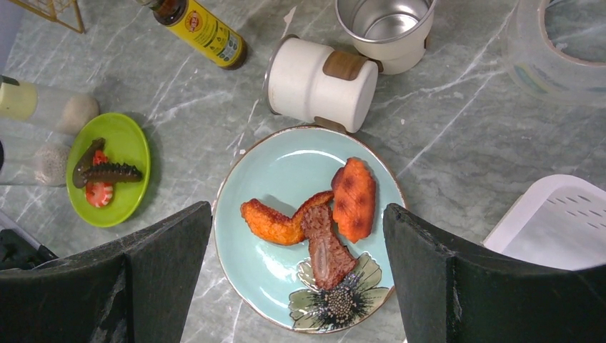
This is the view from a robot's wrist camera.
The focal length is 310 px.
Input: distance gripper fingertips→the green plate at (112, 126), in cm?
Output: 38.3 cm
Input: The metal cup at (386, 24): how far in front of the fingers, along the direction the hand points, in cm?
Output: 22.8 cm
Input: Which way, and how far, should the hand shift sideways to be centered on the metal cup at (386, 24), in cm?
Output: right: 8.2 cm
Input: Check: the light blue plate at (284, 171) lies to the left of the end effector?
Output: yep
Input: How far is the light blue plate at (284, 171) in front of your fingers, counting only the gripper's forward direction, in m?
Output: 0.127 m
